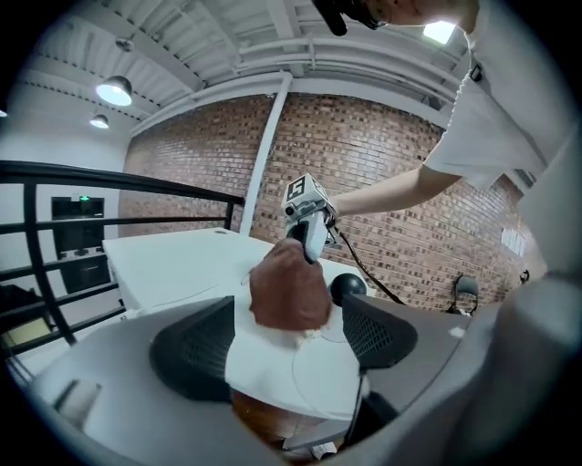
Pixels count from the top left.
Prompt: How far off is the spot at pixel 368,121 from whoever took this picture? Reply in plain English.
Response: It's roughly 106 centimetres from the lens.

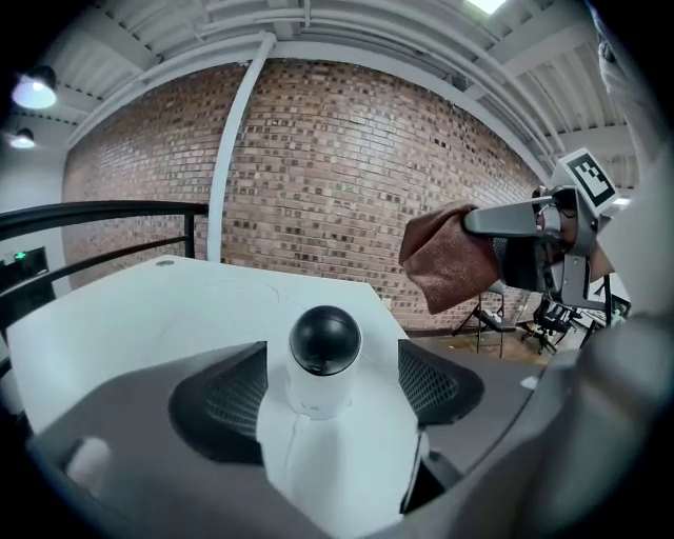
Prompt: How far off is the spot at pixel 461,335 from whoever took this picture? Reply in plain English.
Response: It's roughly 152 centimetres from the lens.

